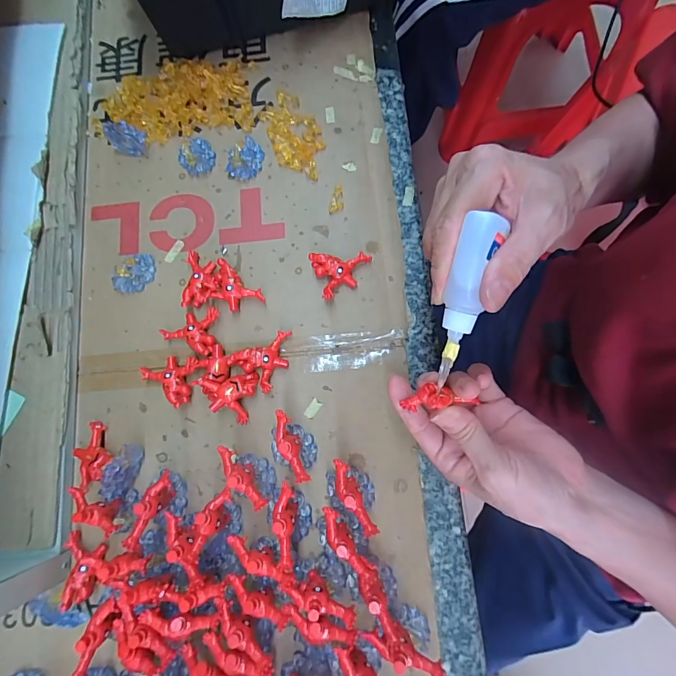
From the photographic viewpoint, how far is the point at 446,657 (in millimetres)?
269

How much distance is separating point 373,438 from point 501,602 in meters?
0.292

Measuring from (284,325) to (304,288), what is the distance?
0.035 metres

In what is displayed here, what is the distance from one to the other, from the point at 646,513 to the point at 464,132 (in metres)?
0.989

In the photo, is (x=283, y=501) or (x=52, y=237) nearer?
(x=283, y=501)

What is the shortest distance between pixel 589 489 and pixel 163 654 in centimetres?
28.4

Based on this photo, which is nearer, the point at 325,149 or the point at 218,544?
the point at 218,544

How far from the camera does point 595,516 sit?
0.234 m

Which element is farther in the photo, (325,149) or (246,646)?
(325,149)

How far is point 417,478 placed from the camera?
0.946 feet

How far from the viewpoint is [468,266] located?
0.198 meters

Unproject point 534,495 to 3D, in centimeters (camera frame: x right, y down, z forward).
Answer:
(11.7, 9.4, 22.8)

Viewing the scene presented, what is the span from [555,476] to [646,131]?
0.843 ft

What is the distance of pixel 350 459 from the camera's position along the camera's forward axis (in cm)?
29.3

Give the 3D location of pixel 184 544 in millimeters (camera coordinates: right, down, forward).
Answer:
(-101, 136, 252)

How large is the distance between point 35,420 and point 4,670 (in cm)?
17.8

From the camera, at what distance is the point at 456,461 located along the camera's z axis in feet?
0.855

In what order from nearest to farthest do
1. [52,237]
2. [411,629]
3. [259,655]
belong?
[259,655]
[411,629]
[52,237]

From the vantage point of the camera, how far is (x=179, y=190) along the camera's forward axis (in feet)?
1.126

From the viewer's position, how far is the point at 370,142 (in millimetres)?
340

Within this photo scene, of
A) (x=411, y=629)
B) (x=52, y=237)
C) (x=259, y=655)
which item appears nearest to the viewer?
(x=259, y=655)

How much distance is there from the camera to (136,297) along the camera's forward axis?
32.9 centimetres

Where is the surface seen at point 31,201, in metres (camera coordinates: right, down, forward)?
(-0.259, -0.115, 0.324)
